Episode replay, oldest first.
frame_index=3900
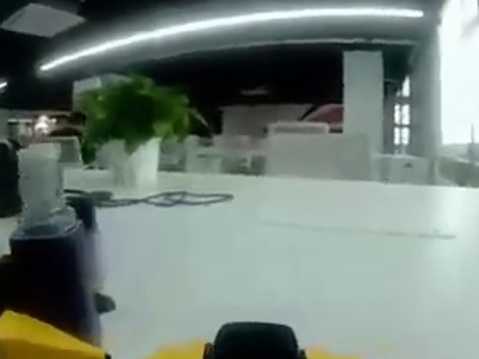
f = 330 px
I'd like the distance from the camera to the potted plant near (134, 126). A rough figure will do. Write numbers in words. Thirty-three inches.
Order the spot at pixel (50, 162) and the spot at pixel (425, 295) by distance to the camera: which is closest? The spot at pixel (50, 162).
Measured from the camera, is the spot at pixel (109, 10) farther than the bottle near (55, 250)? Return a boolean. True
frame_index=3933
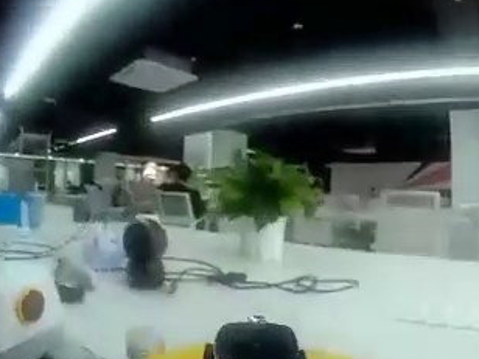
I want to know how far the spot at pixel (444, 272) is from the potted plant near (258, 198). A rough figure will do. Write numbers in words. Twenty-two inches.
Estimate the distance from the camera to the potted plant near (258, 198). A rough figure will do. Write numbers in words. Thirty-six inches.
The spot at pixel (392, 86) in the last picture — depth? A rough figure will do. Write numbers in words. One hundred sixty-two inches.
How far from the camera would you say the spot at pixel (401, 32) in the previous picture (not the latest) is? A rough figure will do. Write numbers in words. One hundred sixty inches.
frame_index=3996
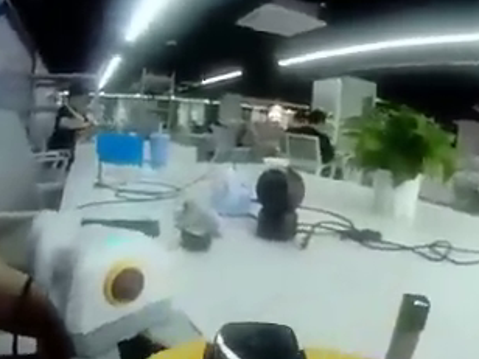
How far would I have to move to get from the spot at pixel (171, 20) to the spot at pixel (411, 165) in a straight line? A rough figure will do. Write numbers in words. One hundred seventy-six inches.
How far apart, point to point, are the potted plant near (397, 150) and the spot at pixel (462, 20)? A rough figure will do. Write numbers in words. One hundred thirty-six inches.
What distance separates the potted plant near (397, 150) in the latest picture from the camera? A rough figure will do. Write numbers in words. Thirty inches.
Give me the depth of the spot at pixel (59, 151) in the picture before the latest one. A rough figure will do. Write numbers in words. One hundred ninety-one inches.
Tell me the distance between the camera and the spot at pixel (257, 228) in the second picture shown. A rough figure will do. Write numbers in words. Thirty-seven inches.
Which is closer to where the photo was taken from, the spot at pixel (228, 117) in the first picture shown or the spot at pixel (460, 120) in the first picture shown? The spot at pixel (460, 120) in the first picture shown.
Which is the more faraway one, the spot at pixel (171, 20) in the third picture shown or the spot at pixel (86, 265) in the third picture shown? The spot at pixel (171, 20) in the third picture shown.
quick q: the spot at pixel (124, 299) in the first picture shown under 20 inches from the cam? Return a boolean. True
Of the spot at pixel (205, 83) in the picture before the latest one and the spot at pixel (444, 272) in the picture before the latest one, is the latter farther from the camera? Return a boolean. False
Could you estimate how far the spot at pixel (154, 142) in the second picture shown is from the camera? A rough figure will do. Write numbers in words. Two hundred fourteen inches.
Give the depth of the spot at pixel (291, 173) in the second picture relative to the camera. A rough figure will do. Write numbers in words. Thirty-seven inches.
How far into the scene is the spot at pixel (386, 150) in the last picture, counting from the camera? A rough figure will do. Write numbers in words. Thirty-one inches.
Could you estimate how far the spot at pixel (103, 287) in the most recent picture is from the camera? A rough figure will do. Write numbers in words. Six inches.
